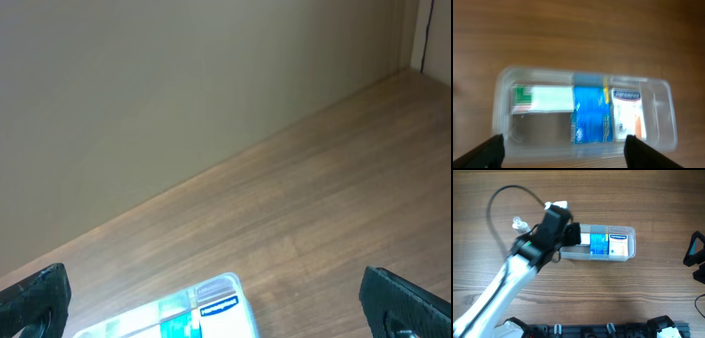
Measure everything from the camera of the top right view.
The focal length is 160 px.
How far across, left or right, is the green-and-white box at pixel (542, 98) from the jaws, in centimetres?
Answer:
It's 4.3 centimetres to the left.
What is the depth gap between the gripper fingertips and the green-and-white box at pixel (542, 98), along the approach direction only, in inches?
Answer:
Estimated 7.2 inches.
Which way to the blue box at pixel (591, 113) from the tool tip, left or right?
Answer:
My answer: right.
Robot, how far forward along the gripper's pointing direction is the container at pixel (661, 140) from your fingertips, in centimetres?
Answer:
Roughly 22.5 centimetres.
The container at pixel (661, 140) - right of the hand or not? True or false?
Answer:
true
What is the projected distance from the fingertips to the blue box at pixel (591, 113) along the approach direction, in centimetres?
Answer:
Looks like 18.9 centimetres.
